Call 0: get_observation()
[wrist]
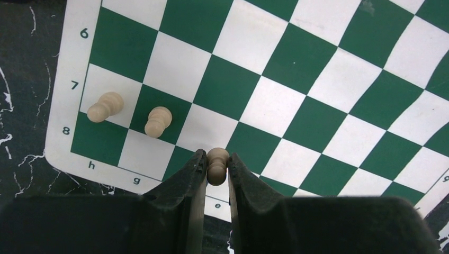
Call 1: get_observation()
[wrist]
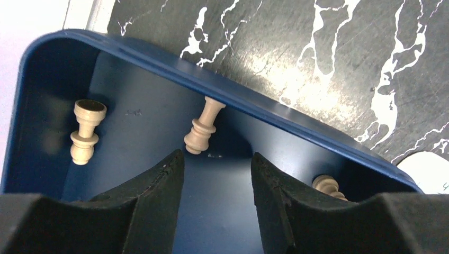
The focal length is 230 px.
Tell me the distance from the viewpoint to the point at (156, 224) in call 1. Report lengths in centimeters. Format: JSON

{"result_cm": 8.7}

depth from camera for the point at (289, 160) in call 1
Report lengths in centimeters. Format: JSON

{"result_cm": 15.5}

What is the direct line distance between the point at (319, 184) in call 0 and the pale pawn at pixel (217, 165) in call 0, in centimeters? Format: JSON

{"result_cm": 11.2}

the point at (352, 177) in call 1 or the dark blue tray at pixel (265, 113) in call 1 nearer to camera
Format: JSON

{"result": "dark blue tray at pixel (265, 113) in call 1"}

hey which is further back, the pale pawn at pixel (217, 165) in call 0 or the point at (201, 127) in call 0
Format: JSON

{"result": "point at (201, 127) in call 0"}

